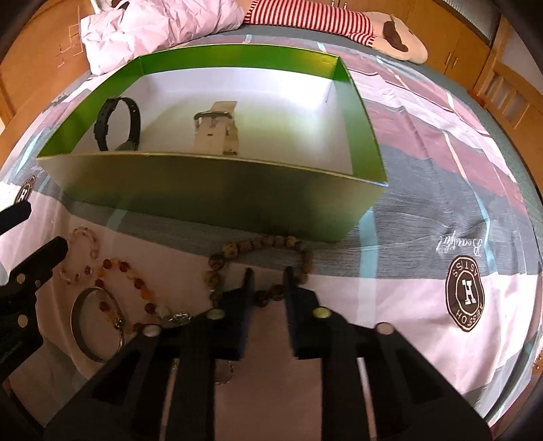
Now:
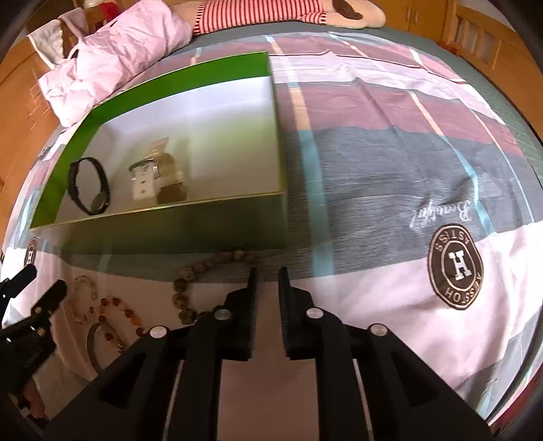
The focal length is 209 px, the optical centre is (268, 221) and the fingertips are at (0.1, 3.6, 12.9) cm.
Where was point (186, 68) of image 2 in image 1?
[243, 45]
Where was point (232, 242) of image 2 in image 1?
[284, 226]
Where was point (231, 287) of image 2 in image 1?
[277, 273]
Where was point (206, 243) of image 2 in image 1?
[253, 220]
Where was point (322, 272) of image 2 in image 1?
[367, 274]
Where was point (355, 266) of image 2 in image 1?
[393, 274]
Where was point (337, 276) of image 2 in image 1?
[378, 281]
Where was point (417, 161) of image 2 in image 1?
[447, 195]
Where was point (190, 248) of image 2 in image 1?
[232, 223]
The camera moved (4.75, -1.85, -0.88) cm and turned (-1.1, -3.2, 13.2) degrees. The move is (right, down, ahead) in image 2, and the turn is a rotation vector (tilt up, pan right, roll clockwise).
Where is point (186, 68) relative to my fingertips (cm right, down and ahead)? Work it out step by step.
In image 1: (243, 45)
Lens distortion: too large to triangulate
Estimated depth ~ 18.5 cm
Right of the camera ~ -9.7 cm
Down from the camera ~ -18.1 cm
Offset = (right, down, depth) - fingertips = (-9.7, -18.1, 18.5) - (0.1, 3.6, 12.9) = (-9.8, -21.7, 5.6) cm
Between the fingers? no
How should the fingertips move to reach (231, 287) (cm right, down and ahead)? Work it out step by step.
In image 1: (277, 273)
Lens distortion: small
Without the rotation = (277, 273) rotated by (1.1, 3.2, -13.2) degrees = (300, 264)
Parallax in x = 300 - 231 = 69 px
Pixels from centre = 300 - 268 = 32 px
Depth = (focal length * move right - pixels from centre * move ahead) / parallax = (209 * 4.75 - 32 * (-0.88)) / 69 = (992.75 - (-28.16)) / 69 = 1020.91 / 69 = 14.8 cm
Right of the camera ~ -2.7 cm
Down from the camera ~ 4.9 cm
Offset = (right, down, depth) - fingertips = (-2.7, 4.9, 14.8) - (0.1, 3.6, 12.9) = (-2.8, 1.3, 1.9) cm
Between the fingers? maybe
